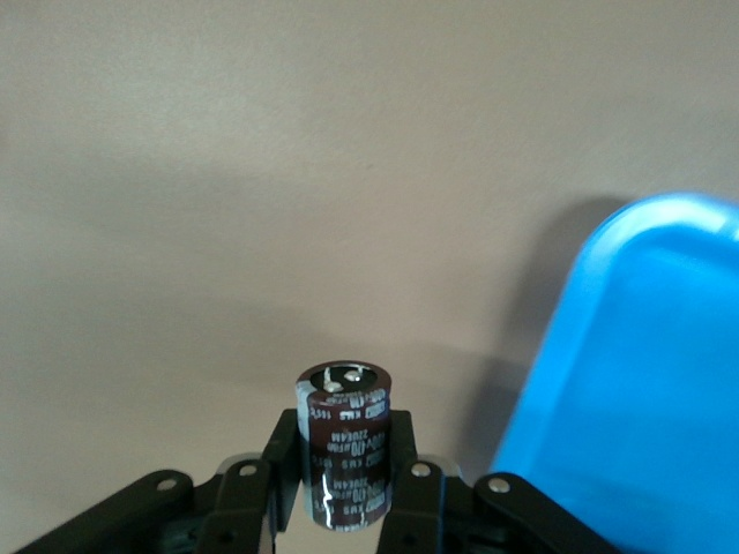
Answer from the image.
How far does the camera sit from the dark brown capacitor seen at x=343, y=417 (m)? 0.128
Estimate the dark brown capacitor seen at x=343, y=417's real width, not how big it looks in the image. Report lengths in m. 0.026
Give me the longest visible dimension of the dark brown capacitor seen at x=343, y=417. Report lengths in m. 0.052
